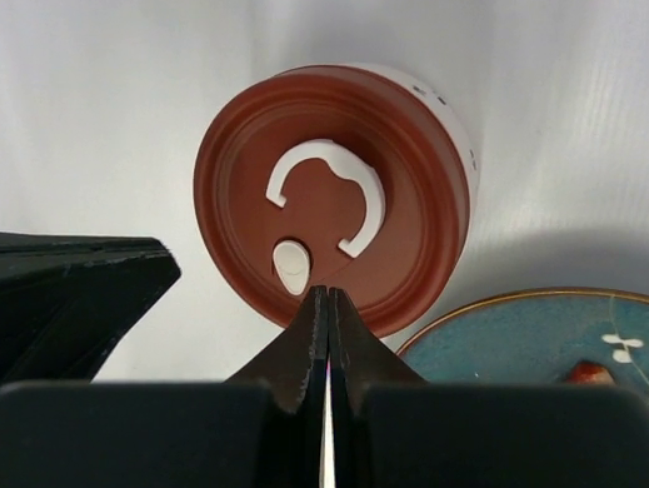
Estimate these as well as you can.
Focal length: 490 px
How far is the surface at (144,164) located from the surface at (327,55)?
14.0 centimetres
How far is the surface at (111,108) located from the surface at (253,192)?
15.1 centimetres
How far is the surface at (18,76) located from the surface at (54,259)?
25.7 centimetres
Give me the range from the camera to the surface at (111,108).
29.6 centimetres
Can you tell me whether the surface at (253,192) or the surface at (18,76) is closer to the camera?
the surface at (253,192)
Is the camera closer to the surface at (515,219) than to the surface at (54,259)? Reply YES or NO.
NO
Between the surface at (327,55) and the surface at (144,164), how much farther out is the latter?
7.2 centimetres
